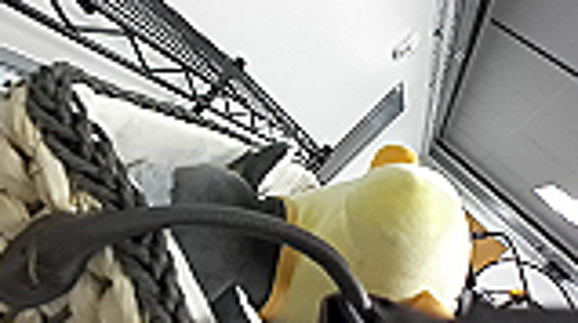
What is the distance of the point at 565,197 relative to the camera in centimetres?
291.2

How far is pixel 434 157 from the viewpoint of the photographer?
4.395m

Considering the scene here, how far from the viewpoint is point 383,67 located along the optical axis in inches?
59.15

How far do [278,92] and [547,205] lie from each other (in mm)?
3552

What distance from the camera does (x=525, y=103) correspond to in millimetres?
2317

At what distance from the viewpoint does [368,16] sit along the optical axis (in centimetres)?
110.7

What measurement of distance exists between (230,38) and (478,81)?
245.9 cm

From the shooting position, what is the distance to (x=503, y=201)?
3963mm

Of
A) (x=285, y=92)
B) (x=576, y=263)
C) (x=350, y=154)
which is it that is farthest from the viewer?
(x=576, y=263)

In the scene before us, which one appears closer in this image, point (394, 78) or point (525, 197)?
point (394, 78)

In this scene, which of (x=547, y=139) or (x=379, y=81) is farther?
(x=547, y=139)

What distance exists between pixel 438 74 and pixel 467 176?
2606 mm

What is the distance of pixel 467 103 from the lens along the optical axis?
3019 mm

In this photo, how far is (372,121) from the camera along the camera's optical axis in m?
2.068

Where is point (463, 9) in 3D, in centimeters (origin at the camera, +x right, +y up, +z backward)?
(80.7, 70.6, -151.2)

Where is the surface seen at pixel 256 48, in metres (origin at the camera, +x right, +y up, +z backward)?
(-0.087, 0.299, -0.873)

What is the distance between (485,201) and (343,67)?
3.711m

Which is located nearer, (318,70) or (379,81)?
(318,70)

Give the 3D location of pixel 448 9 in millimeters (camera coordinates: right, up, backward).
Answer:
(693, 662, -1417)

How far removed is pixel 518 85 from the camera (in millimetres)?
2225

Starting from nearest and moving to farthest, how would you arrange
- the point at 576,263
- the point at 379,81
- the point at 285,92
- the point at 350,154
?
the point at 285,92 < the point at 379,81 < the point at 350,154 < the point at 576,263

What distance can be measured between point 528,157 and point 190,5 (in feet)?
10.636

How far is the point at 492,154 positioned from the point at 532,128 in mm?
994
